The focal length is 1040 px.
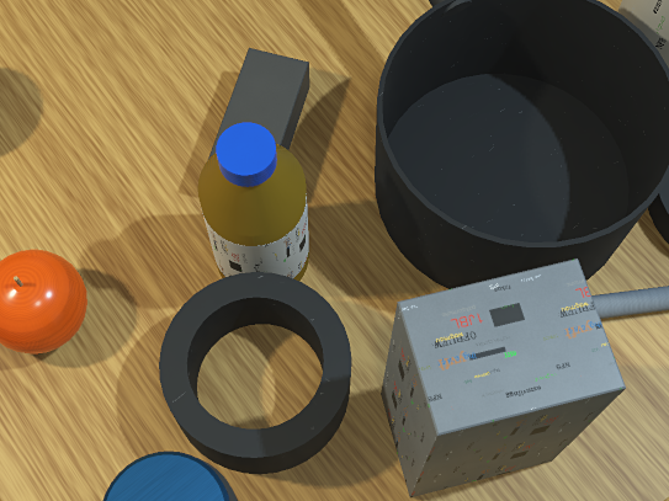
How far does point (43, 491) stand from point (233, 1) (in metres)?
0.352

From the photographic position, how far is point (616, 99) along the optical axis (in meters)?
0.658

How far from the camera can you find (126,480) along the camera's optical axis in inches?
17.67

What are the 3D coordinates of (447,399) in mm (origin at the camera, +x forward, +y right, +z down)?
(451, 49, 64)

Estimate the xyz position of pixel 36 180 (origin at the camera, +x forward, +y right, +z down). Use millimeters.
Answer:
(673, -193, -46)

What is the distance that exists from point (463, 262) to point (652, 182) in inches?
4.71

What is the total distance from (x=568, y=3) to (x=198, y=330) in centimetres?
29.1

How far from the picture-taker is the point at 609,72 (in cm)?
64.9

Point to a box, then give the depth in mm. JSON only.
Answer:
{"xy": [495, 376], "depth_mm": 455}

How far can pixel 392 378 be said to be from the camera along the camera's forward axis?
0.549 m

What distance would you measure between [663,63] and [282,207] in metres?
0.235

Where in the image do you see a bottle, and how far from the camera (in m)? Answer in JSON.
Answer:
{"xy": [255, 204], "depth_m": 0.540}

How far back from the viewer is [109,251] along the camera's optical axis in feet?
2.146

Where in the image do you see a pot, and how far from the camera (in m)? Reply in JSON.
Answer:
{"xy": [519, 129], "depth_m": 0.684}

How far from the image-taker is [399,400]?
1.773ft

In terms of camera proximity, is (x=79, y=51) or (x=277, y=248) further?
(x=79, y=51)

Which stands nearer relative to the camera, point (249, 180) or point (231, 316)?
point (249, 180)

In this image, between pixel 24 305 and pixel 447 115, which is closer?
pixel 24 305

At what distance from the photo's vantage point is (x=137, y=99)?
2.285 ft

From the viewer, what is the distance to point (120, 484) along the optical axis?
448 millimetres
